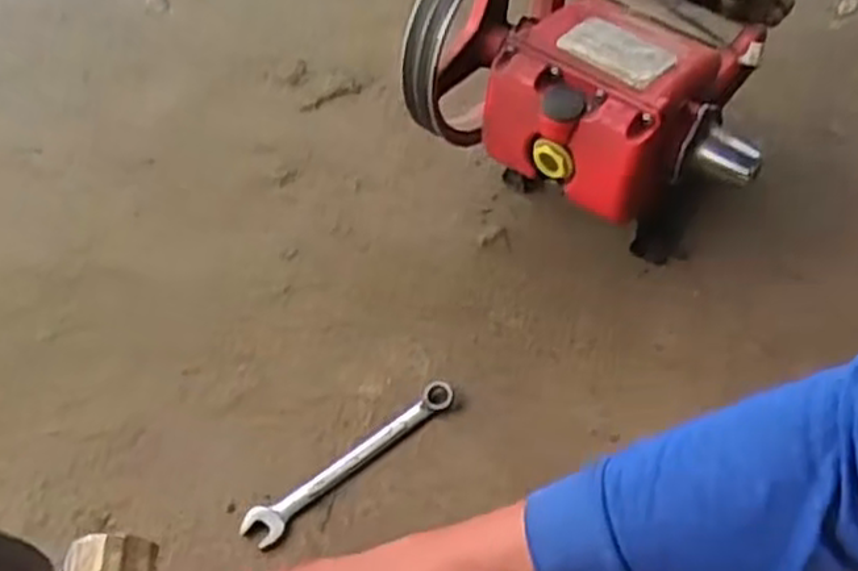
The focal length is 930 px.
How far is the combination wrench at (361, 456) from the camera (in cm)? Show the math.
Edge pixels: (248, 536), (445, 381)
Actual size across the view ≈ 18.5 cm
Size in the image = √((445 − 248)² + (536 − 381)²) = 251 px
Distance from the camera = focal length × actual size ÷ size in the image = 930 × 18.5 ÷ 251 = 68.5 cm
